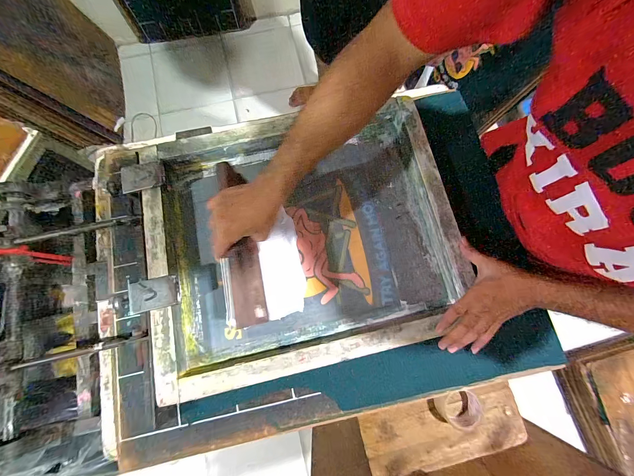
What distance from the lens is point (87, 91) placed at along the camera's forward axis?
4.188 feet

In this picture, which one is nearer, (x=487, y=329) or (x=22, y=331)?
(x=487, y=329)

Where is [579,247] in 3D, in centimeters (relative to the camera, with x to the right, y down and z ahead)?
(30.1, 1.1, 30.8)

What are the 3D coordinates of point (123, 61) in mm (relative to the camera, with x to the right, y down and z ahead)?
(-1069, -974, 1481)

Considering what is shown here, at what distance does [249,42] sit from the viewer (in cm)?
157.0

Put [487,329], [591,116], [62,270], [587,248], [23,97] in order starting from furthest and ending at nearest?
[23,97]
[62,270]
[487,329]
[587,248]
[591,116]

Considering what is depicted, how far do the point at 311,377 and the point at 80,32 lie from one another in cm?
189.9

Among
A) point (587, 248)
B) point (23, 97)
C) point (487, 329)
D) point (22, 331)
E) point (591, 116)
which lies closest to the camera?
point (591, 116)

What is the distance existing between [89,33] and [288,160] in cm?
176.5

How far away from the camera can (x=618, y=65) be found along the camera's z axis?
0.604 feet

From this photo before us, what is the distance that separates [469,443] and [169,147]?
94.8cm

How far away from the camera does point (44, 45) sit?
3.746 ft

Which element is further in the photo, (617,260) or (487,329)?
(487,329)

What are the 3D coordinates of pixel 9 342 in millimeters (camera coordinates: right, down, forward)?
(-550, 186, 479)

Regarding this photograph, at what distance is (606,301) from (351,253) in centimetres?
35.8

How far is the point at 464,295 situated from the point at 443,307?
59 mm

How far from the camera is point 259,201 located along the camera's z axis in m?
0.378

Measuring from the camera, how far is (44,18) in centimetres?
117.0

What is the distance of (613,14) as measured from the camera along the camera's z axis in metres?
0.175

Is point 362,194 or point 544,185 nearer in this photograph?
point 544,185

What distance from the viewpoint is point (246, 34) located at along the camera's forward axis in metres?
1.534

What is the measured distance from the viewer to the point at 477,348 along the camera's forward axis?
1.519 feet

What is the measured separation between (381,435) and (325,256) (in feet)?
1.570
